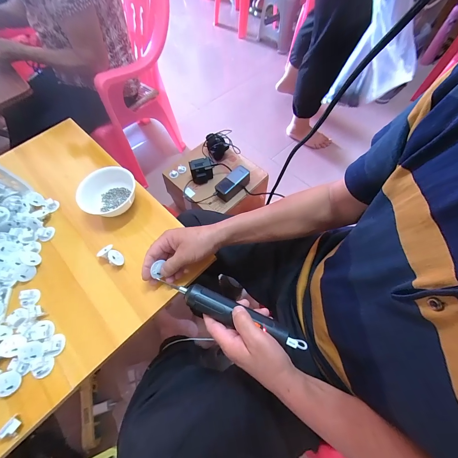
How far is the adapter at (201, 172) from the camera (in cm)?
84.7
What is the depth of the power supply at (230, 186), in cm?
82.8
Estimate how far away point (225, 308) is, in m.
0.346
